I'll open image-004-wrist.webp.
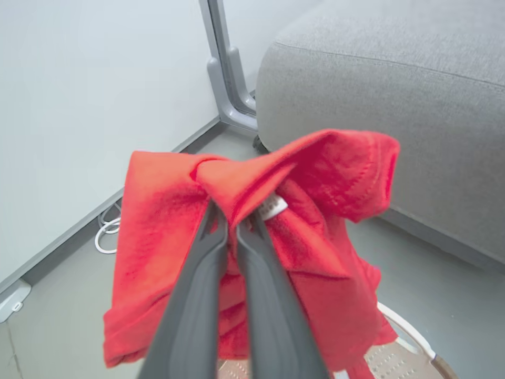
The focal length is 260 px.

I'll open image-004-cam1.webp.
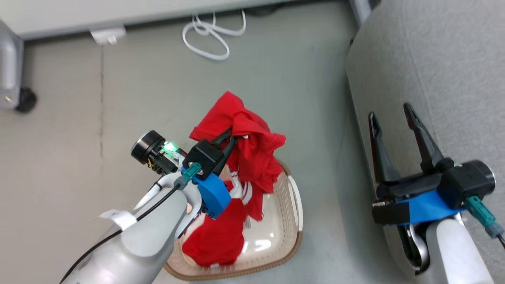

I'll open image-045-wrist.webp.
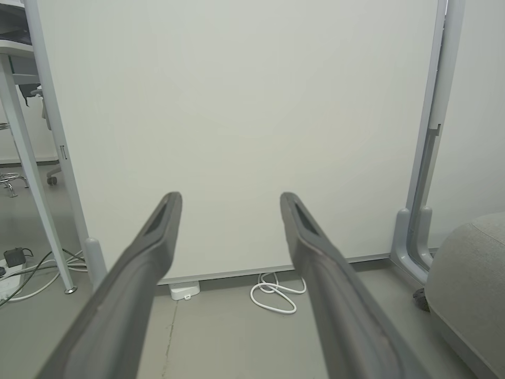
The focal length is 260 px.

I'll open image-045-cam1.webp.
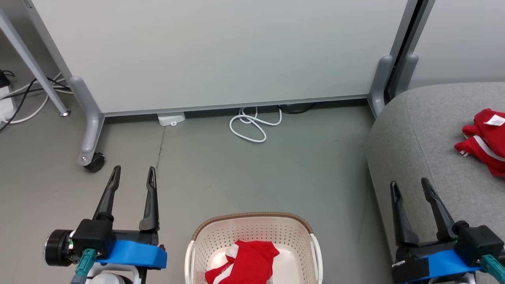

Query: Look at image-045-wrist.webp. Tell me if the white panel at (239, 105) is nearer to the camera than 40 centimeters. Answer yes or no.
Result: no
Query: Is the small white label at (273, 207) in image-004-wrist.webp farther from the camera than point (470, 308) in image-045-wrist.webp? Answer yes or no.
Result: no
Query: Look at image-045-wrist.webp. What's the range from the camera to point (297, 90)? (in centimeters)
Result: approximately 65.5 centimeters
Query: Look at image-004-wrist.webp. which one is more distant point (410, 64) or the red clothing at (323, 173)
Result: point (410, 64)
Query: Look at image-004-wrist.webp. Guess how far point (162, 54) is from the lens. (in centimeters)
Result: approximately 55.3 centimeters
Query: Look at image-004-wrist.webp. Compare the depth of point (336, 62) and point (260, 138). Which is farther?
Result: point (260, 138)
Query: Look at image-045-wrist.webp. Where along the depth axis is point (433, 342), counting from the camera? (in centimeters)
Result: approximately 66.9 centimeters
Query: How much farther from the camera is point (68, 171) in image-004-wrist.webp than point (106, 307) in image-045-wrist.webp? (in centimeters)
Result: 44.7 centimeters
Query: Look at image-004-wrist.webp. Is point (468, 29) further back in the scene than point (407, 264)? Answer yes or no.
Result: no
